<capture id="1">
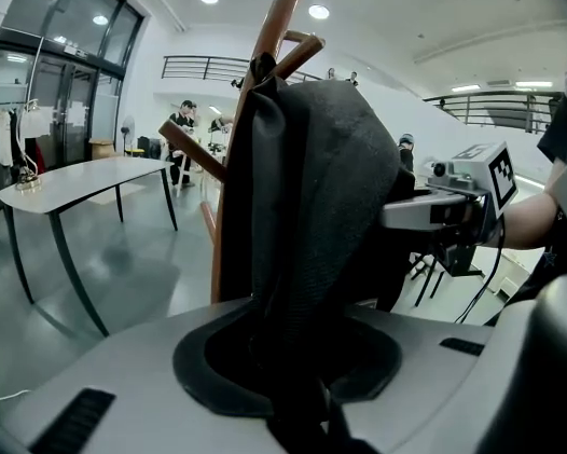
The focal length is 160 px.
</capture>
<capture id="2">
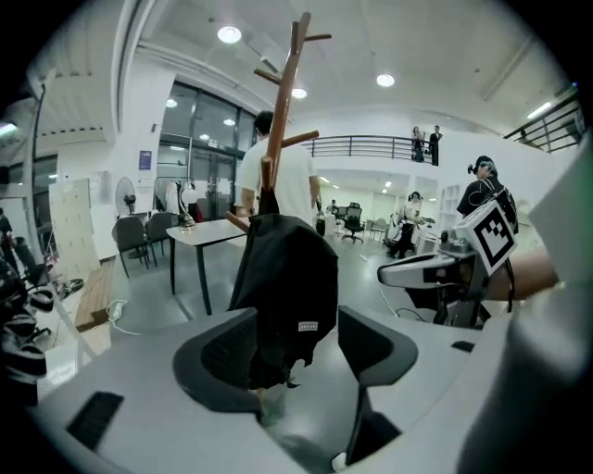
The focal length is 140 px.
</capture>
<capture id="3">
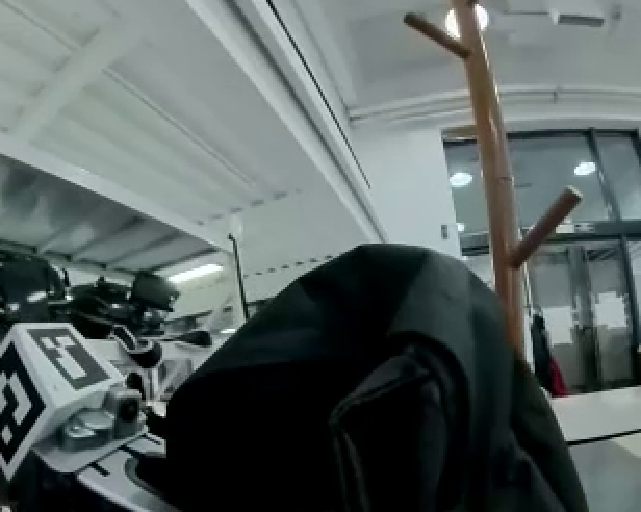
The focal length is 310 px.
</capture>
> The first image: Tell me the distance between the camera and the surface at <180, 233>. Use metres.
Approximately 1.56 metres.
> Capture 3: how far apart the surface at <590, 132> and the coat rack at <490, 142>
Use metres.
~6.02 metres
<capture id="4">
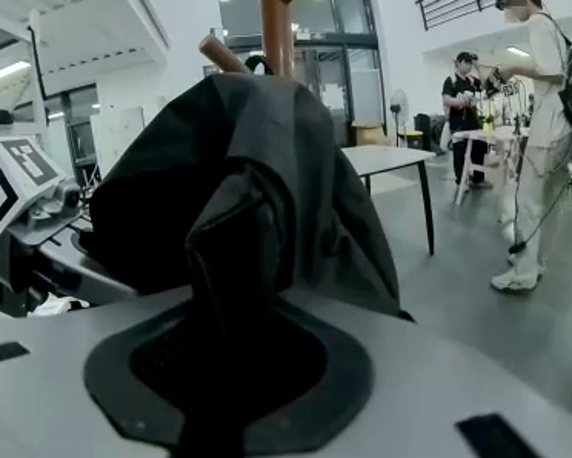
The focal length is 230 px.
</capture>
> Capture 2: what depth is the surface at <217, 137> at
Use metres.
It's roughly 3.63 metres from the lens.
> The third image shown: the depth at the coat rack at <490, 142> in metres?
Estimated at 0.33 metres.
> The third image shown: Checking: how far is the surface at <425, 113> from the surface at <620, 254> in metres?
~3.67 metres
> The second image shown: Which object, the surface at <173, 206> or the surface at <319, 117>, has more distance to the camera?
The surface at <319, 117> is farther.
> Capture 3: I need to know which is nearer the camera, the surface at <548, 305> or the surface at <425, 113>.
the surface at <548, 305>
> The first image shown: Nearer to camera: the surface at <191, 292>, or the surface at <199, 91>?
The surface at <191, 292> is the nearer one.
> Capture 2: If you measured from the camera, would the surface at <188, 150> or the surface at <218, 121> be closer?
The surface at <188, 150>, I think.
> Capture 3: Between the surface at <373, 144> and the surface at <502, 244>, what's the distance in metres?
Approximately 5.20 metres.
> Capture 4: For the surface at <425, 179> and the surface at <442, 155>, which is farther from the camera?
My answer is the surface at <442, 155>.
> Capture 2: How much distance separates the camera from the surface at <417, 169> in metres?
Its depth is about 3.40 metres.
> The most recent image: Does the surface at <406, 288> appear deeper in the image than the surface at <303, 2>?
no
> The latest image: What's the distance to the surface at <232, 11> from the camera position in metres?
Depth: 3.09 metres.
